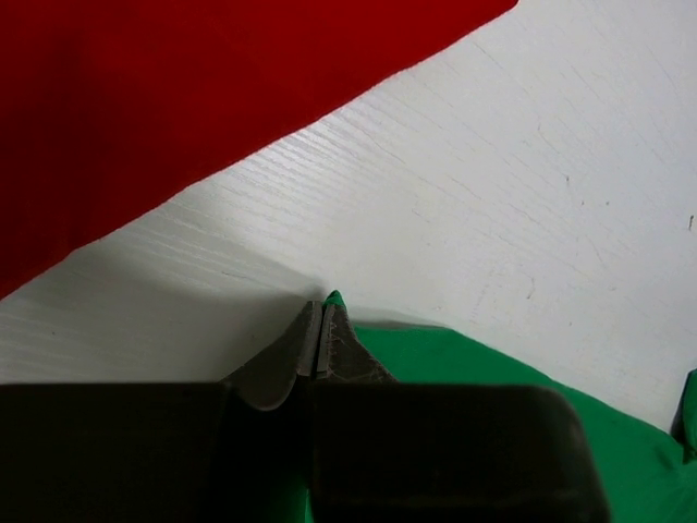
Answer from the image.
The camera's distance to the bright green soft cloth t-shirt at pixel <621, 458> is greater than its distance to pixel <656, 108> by 72 mm.
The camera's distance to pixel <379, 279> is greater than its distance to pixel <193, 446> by 141 mm.
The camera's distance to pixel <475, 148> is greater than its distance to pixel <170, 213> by 44 mm.
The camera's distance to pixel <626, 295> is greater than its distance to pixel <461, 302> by 57 mm.
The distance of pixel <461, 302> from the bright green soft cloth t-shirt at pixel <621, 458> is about 205 mm.
